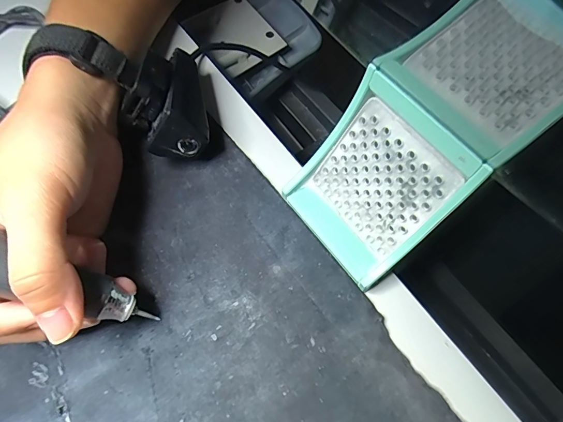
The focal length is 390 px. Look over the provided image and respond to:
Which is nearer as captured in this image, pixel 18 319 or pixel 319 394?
pixel 18 319

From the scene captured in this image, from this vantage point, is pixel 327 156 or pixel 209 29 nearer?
pixel 327 156

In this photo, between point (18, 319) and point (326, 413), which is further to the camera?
point (326, 413)

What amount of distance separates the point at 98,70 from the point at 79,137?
50mm

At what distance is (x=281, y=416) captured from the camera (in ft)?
0.622

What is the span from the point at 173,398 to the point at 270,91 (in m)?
0.284

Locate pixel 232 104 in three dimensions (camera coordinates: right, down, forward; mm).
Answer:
(-36, -77, 282)

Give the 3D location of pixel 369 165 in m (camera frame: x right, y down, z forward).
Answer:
(0.047, -0.024, 0.208)

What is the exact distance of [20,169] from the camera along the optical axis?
0.528ft

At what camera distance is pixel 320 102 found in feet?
1.276

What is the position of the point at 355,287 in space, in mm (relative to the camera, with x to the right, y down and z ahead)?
(40, 42, 214)

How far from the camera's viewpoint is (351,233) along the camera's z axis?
0.725 ft

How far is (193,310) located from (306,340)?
0.064 metres

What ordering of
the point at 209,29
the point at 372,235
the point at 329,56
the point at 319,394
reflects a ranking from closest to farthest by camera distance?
the point at 319,394 < the point at 372,235 < the point at 209,29 < the point at 329,56

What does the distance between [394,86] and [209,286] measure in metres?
0.142

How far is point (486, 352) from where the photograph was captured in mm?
308

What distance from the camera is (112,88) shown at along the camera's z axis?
220 millimetres

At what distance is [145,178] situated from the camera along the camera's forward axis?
0.810 ft

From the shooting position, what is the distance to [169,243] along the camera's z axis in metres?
0.229

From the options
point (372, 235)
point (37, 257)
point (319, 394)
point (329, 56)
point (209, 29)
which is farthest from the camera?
point (329, 56)

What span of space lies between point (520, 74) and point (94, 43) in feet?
0.714

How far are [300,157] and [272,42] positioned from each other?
0.122 meters

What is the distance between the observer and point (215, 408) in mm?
193
